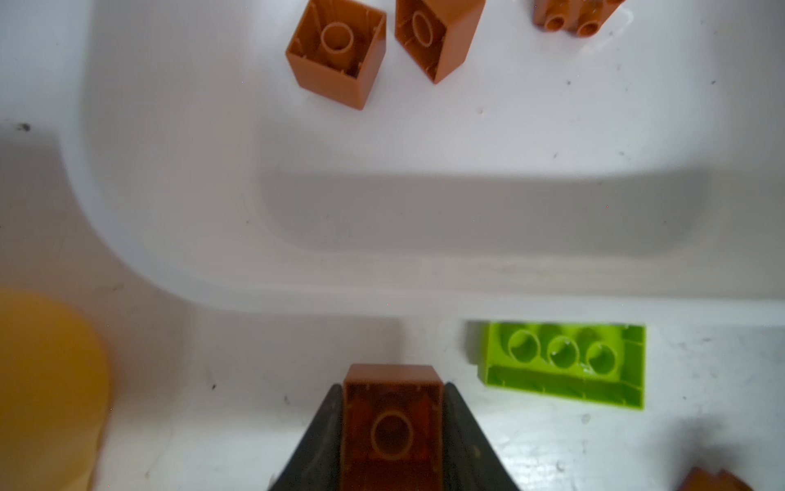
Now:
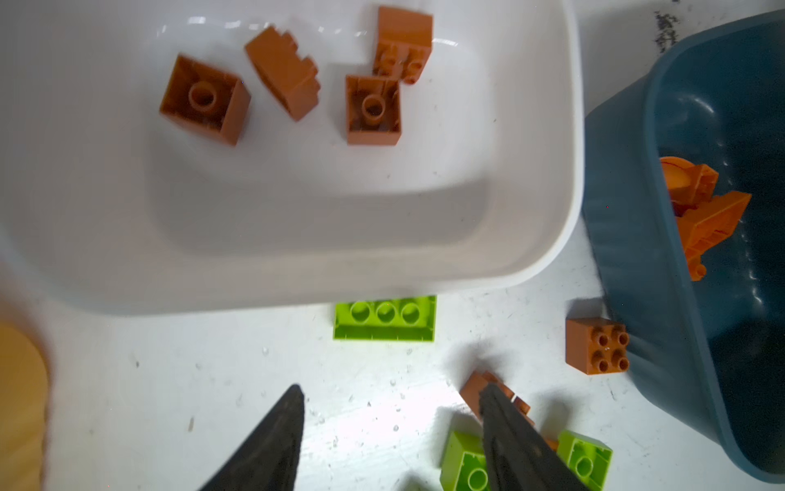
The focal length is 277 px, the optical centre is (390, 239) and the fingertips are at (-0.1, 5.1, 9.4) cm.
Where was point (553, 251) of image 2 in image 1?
out of view
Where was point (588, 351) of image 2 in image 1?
out of view
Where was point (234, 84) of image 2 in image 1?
[378, 22]
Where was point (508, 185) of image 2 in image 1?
[736, 178]
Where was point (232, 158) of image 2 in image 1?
[355, 126]
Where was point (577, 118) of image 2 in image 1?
out of view
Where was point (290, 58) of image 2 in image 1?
out of view
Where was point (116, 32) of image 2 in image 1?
out of view
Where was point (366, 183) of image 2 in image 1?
[524, 164]
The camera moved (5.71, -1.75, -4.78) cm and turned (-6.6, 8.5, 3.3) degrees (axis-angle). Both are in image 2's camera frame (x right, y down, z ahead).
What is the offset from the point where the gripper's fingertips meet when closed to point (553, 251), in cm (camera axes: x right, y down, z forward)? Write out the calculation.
Same point in image 1: out of view, so can't triangulate
Depth ≈ 13.2 cm
Right of the camera = (x − centre x) × depth / focal length = (553 − 390) × 13.2 / 277 = 7.8 cm
Down from the camera = (y − centre y) × depth / focal length = (251 − 239) × 13.2 / 277 = 0.6 cm
From the fingertips = (right, down, depth) − fingertips = (7.8, 0.6, 13.2) − (-0.1, 5.1, 9.4) = (7.9, -4.5, 3.8) cm
Is that point where the fingertips would close? no
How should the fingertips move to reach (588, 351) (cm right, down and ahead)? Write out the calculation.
Same point in image 1: out of view, so can't triangulate
Depth ≈ 18.9 cm
Right of the camera ≈ 13.6 cm
Down from the camera ≈ 7.2 cm
From the fingertips = (right, down, depth) − fingertips = (13.6, 7.2, 18.9) − (-0.1, 5.1, 9.4) = (13.7, 2.1, 9.5) cm
Is that point where the fingertips would close? no
